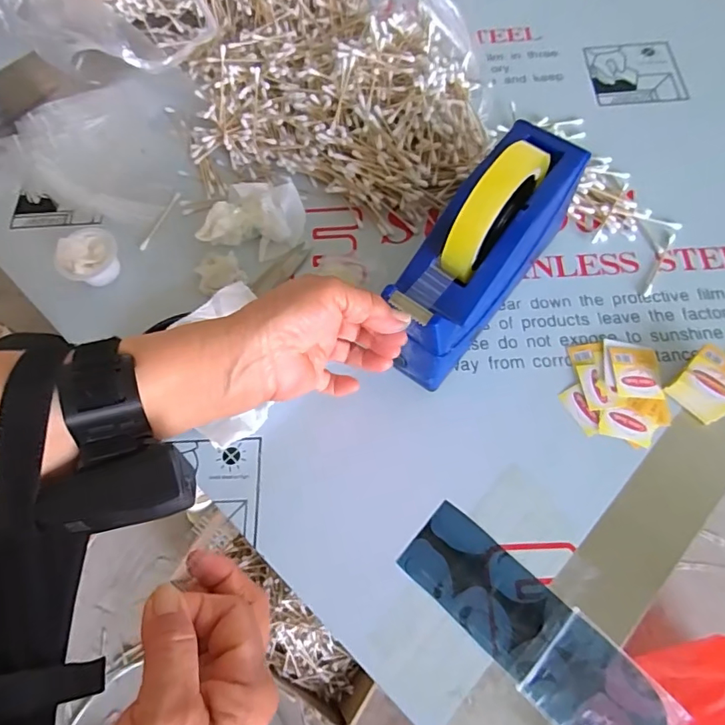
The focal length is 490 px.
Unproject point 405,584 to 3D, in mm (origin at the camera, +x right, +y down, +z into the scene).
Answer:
(31, 160, 355)

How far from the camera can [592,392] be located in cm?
39.8

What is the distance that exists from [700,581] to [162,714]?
0.849 meters

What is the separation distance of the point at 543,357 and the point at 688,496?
0.476ft

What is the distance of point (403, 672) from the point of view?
333mm

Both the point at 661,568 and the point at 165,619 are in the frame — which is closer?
the point at 165,619

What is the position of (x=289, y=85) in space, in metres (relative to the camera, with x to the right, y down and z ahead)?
(-0.073, -0.277, 0.493)

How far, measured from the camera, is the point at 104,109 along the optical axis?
52.9 cm

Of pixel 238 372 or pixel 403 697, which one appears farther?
pixel 403 697

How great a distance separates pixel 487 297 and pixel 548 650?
246mm

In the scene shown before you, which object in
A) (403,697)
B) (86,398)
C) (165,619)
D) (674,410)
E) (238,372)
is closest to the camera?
(165,619)

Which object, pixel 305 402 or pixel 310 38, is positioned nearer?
pixel 305 402

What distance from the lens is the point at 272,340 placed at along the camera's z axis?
0.282m

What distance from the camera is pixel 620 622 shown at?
1.112 ft

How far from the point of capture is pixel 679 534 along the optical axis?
352mm

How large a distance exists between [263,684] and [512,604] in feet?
0.658

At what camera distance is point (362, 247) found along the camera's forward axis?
0.472 metres

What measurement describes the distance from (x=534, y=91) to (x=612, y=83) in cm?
8.4

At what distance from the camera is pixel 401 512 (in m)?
0.376

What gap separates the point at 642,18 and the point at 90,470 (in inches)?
31.03

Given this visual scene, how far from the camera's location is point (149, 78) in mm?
539

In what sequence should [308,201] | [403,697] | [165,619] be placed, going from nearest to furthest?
[165,619]
[403,697]
[308,201]

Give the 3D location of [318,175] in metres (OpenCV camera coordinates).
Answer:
(-0.043, -0.185, 0.488)
